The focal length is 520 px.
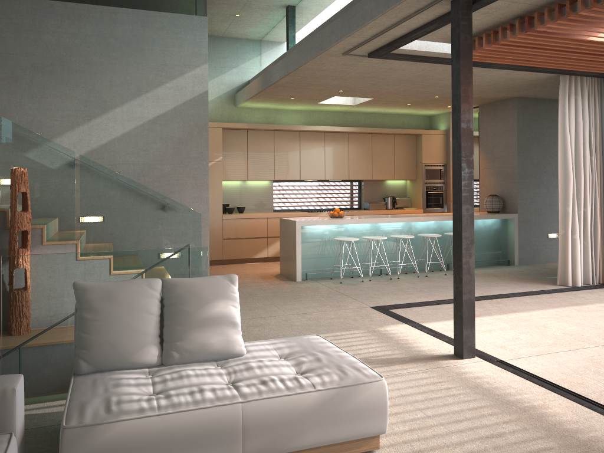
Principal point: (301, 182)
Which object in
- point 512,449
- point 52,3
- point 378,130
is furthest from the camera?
point 378,130

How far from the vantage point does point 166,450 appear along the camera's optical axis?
7.70ft

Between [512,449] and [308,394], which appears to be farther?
[512,449]

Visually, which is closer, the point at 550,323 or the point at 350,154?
the point at 550,323

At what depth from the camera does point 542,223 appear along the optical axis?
9.32 metres

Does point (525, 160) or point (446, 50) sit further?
point (525, 160)

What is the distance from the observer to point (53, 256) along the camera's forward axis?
11.3 feet

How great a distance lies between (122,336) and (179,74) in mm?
4887

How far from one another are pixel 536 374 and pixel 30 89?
6331 mm

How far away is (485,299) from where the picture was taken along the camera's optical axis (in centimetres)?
647

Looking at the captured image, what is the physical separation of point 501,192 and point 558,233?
1243 mm

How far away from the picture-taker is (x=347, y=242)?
8173 millimetres

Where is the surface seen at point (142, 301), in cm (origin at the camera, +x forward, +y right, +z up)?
(300, -92, -68)

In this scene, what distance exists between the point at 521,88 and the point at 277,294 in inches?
201

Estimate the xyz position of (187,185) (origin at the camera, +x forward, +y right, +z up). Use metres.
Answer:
(7.17, -1.57, -0.04)

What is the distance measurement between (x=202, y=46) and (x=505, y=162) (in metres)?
5.70

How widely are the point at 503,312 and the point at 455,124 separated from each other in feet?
8.77

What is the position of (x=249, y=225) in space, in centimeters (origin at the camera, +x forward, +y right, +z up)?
(956, -96, -79)

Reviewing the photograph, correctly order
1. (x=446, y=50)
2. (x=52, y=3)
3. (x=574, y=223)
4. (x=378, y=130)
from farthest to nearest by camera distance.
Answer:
1. (x=378, y=130)
2. (x=574, y=223)
3. (x=52, y=3)
4. (x=446, y=50)

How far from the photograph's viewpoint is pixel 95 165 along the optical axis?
553 cm

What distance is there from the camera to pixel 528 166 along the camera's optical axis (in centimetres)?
922

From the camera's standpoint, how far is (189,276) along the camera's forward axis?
12.3 feet

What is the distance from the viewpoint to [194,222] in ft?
19.3
